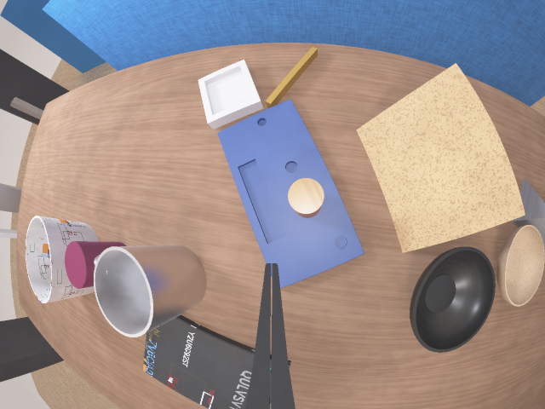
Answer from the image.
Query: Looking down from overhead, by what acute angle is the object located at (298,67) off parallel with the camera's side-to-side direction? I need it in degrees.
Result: 55
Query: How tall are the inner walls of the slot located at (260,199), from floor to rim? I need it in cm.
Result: 0.4
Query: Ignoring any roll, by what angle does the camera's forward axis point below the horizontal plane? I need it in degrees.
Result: 77
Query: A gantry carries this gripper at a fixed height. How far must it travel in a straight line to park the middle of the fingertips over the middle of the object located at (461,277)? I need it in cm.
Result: 19.0
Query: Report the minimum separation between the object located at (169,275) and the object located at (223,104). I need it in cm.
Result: 15.2
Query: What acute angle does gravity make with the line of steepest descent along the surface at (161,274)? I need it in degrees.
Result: 0
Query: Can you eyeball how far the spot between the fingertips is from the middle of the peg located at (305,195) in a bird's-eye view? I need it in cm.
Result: 5.3
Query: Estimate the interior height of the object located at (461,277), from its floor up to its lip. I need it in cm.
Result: 3.9
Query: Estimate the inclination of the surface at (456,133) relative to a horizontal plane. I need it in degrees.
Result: 46
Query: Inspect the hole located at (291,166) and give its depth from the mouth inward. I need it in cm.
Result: 0.5
